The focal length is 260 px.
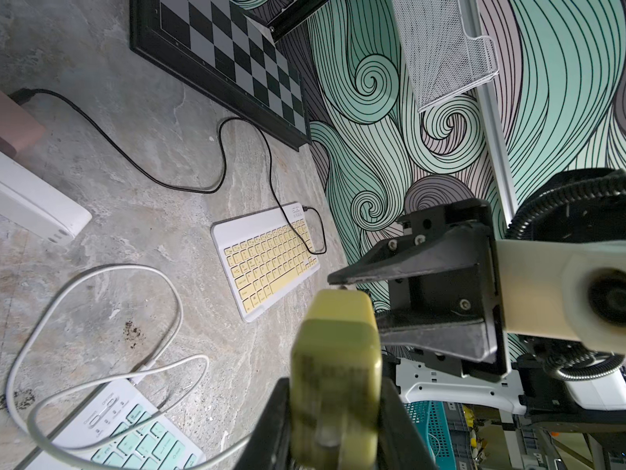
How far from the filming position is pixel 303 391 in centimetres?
8.2

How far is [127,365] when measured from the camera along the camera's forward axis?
282 mm

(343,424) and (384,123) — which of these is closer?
(343,424)

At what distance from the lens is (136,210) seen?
323 mm

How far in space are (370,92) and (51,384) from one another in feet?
2.371

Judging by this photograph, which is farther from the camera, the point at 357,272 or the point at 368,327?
the point at 357,272

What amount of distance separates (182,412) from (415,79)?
0.645 metres

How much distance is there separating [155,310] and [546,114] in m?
0.761

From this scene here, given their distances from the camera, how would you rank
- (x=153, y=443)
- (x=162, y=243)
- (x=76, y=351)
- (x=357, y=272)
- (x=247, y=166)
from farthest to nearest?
(x=247, y=166)
(x=162, y=243)
(x=153, y=443)
(x=76, y=351)
(x=357, y=272)

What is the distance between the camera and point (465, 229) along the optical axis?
0.483 feet

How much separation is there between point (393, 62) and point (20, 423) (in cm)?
77.9

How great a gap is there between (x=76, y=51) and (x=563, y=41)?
77.1 cm

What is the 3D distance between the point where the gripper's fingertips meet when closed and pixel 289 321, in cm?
41.5

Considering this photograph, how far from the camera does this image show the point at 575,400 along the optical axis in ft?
1.094

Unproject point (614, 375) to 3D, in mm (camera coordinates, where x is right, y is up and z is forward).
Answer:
(359, -156, 286)

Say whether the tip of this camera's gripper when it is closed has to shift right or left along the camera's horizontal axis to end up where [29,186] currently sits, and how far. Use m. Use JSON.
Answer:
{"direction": "left", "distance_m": 0.231}

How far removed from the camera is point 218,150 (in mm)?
443

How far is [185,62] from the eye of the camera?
0.393 meters

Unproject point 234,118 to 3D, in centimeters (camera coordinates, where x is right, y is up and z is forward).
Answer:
(-13.9, 19.4, 48.3)

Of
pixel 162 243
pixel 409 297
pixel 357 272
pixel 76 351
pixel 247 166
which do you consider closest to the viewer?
pixel 357 272

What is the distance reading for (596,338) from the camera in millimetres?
104

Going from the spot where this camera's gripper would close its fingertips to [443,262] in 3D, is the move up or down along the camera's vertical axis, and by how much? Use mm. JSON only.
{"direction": "up", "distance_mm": 37}

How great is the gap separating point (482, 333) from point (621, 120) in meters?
0.652

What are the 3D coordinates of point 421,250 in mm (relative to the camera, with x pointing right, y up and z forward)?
(61, -8, 143)

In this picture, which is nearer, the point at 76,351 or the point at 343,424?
the point at 343,424

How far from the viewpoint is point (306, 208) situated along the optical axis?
24.32 inches

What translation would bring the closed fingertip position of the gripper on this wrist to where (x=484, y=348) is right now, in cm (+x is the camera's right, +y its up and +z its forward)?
(8.8, -0.6, 4.3)
